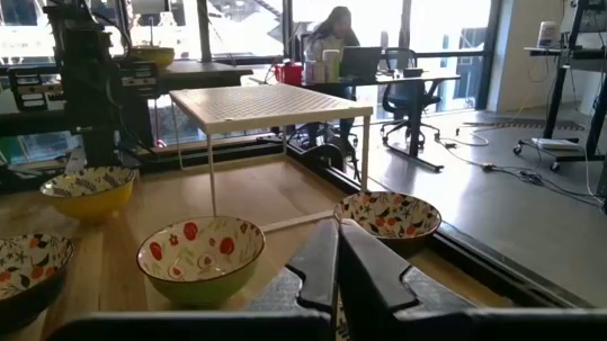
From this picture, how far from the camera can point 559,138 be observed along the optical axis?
3578 millimetres

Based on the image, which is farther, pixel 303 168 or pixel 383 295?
pixel 303 168

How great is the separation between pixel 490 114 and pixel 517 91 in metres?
0.41

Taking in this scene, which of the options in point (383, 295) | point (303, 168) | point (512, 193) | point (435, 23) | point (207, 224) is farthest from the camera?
point (435, 23)

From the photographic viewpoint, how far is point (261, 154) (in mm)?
821

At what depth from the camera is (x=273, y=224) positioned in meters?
0.51

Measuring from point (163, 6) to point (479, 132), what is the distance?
13.267 ft

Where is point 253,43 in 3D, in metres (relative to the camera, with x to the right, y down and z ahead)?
(-0.481, -1.235, 3.550)

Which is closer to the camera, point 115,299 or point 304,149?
point 115,299

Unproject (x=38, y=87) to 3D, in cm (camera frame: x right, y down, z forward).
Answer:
(-35.0, -11.0, 48.0)

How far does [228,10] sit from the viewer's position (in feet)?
11.18

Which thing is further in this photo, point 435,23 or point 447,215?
point 435,23

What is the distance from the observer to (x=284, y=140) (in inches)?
32.86

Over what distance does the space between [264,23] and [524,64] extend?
3.25 meters

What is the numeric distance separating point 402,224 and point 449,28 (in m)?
4.54

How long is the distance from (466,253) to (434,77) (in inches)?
122.13

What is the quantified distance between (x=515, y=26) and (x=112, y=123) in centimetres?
492.5

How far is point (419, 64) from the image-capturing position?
433.4cm

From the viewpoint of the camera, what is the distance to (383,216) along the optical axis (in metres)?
0.47

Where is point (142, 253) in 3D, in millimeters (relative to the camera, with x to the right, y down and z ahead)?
(-154, 80, 349)

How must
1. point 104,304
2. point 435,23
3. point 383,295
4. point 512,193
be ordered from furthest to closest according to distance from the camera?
point 435,23 > point 512,193 > point 104,304 > point 383,295

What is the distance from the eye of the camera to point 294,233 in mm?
489

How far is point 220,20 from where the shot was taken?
341.2 centimetres
